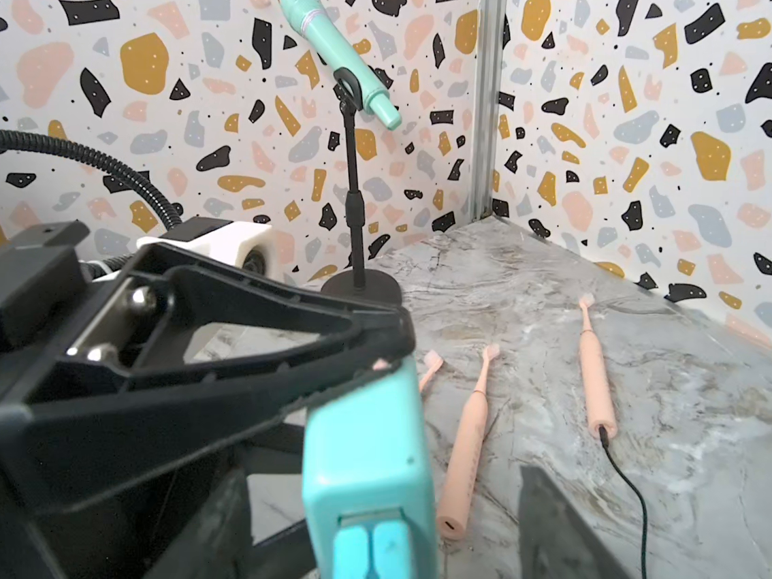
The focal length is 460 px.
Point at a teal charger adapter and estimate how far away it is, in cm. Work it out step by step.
Pixel: (365, 464)
Edges: (306, 515), (434, 496)
Span in the image = sqrt((434 - 306)^2 + (515 - 496)^2) = 129 px
True span ≈ 2.4 cm
Depth = focal length * true span / span in the image = 460 * 2.4 / 129 = 8.6 cm
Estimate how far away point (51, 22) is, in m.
0.492
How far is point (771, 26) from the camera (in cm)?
48.8
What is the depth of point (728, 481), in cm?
39.0
